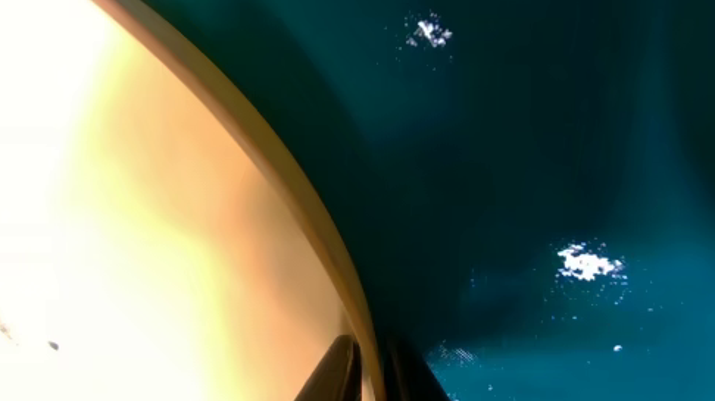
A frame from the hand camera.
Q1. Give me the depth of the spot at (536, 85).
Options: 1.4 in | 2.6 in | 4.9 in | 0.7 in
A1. 2.6 in

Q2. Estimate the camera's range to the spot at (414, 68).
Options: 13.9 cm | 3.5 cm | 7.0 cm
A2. 7.0 cm

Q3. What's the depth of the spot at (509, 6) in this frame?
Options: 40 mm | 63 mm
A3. 63 mm

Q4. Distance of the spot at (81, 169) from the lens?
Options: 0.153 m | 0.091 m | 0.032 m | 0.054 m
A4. 0.091 m

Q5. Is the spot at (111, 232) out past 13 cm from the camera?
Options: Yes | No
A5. No

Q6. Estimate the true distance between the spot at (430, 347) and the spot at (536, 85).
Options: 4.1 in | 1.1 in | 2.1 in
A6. 2.1 in

